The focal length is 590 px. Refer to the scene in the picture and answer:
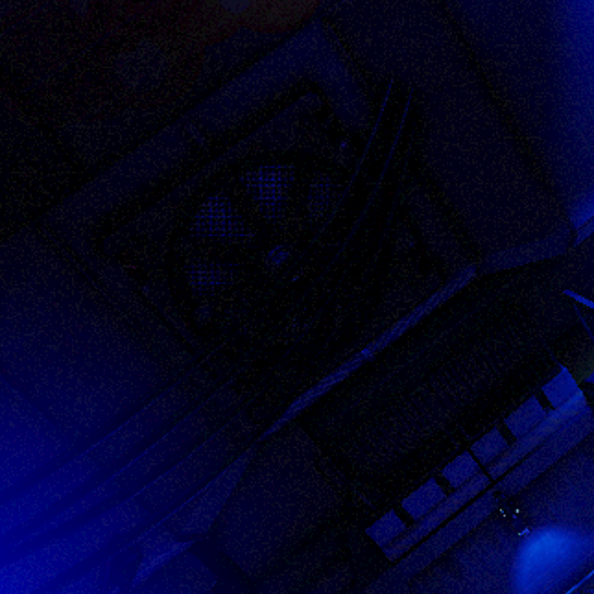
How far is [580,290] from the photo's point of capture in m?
13.2

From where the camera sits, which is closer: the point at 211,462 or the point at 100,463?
the point at 100,463

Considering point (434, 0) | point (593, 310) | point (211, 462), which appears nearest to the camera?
point (434, 0)

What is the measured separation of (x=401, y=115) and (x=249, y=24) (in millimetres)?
3314

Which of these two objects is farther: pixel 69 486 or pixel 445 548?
pixel 445 548

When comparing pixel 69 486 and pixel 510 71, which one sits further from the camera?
pixel 69 486

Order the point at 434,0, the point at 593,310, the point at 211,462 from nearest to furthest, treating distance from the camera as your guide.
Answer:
1. the point at 434,0
2. the point at 593,310
3. the point at 211,462

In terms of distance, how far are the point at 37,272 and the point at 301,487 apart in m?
7.14

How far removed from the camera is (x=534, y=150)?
941cm

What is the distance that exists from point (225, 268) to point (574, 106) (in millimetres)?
6558

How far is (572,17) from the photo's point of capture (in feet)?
28.8

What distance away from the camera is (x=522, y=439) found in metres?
11.7

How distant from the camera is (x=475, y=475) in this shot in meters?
11.8

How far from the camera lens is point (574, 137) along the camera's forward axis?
30.9 ft

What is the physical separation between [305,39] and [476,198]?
416cm

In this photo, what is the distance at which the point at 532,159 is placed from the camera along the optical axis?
9417 mm

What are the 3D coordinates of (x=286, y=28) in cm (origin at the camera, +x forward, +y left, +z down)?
(1058, 14, -497)

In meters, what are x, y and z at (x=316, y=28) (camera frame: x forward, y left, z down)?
(9.71, -0.37, -4.60)

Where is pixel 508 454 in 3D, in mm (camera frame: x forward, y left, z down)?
(11697, -4291, 3121)

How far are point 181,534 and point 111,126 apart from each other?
7180 mm

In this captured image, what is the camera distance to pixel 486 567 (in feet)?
41.0

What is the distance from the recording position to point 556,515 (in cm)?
1237

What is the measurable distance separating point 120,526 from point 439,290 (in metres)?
6.98
